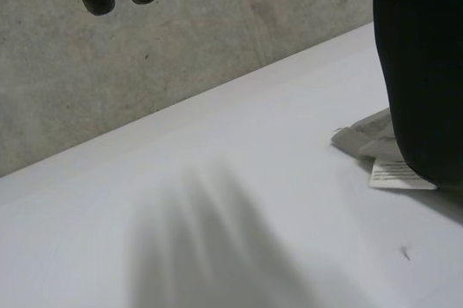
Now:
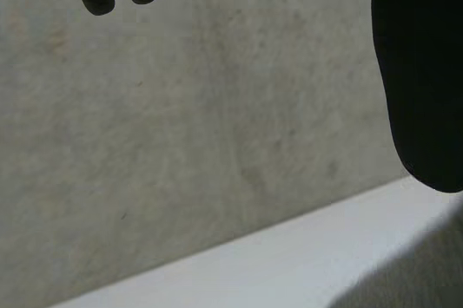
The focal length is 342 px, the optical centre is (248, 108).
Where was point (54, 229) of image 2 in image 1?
[86, 71]
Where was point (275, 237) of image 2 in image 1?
[291, 63]
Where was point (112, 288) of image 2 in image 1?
[150, 117]
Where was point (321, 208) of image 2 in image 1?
[333, 38]
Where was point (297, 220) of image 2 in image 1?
[310, 50]
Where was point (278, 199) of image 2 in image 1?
[291, 31]
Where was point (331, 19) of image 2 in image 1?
out of view
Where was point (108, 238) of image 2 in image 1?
[137, 76]
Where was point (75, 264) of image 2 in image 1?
[112, 100]
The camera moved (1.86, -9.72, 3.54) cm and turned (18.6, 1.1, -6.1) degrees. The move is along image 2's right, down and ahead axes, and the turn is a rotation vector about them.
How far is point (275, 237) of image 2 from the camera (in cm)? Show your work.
Same point in image 1: (291, 63)
Lens distortion: small
Without the rotation = (291, 63) rotated by (-18.6, -1.1, 6.1) degrees = (283, 179)
Shift in y = 179 - 237 = -58 px
Pixels from centre = 179 - 108 = 71 px
Depth = (focal length * move down - pixels from centre * move ahead) / shift = (342 * (-9.72) - 71 * 3.54) / (-58) = (-3324.24 - 251.34) / (-58) = -3575.58 / (-58) = 61.6 cm
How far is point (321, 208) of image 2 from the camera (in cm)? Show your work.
Same point in image 1: (333, 38)
Lens distortion: small
Without the rotation = (333, 38) rotated by (-18.6, -1.1, 6.1) degrees = (326, 159)
Shift in y = 159 - 208 = -49 px
Pixels from centre = 159 - 108 = 51 px
Depth = (focal length * move down - pixels from centre * move ahead) / shift = (342 * (-9.72) - 51 * 3.54) / (-49) = (-3324.24 - 180.54) / (-49) = -3504.78 / (-49) = 71.5 cm
